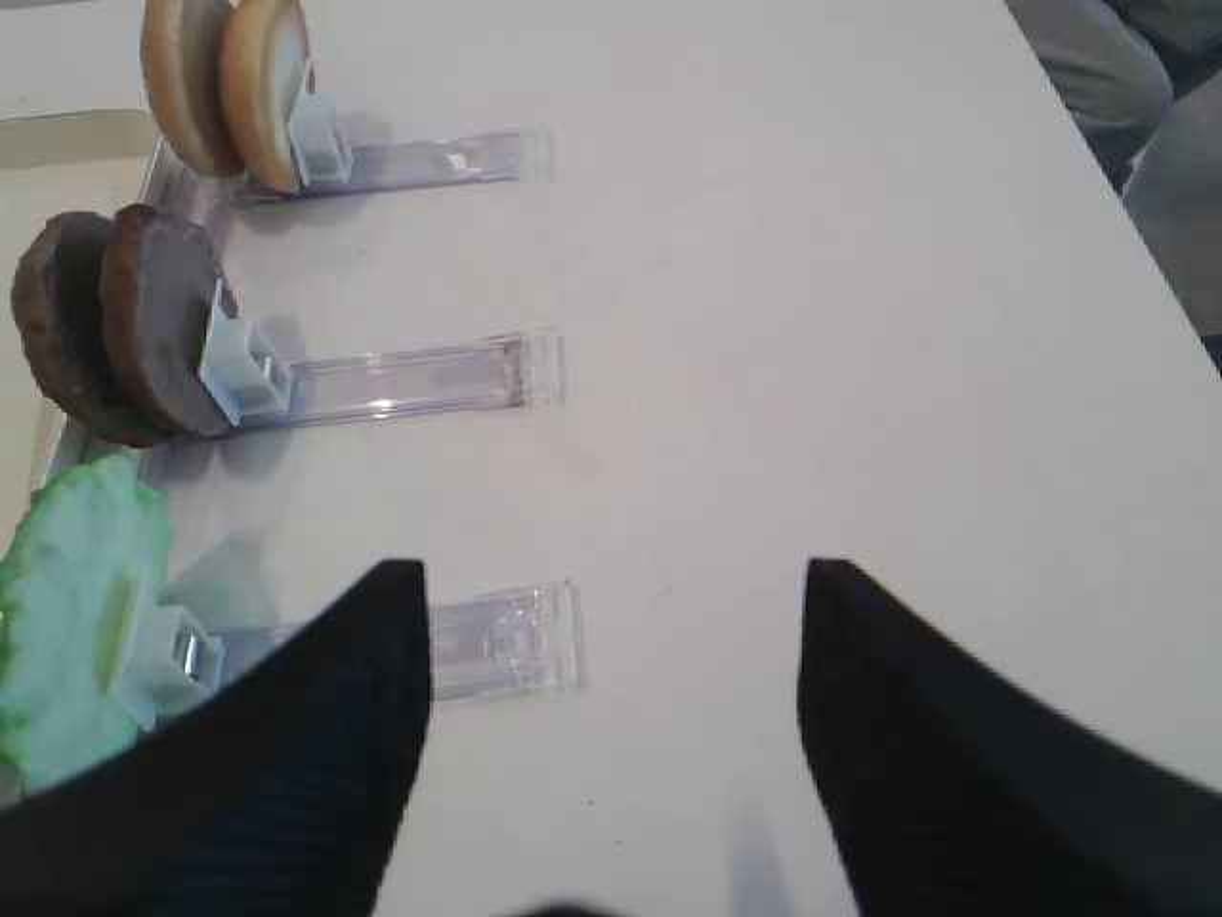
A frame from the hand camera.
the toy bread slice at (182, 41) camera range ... 0.41 m
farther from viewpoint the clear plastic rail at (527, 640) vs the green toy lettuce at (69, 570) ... the clear plastic rail
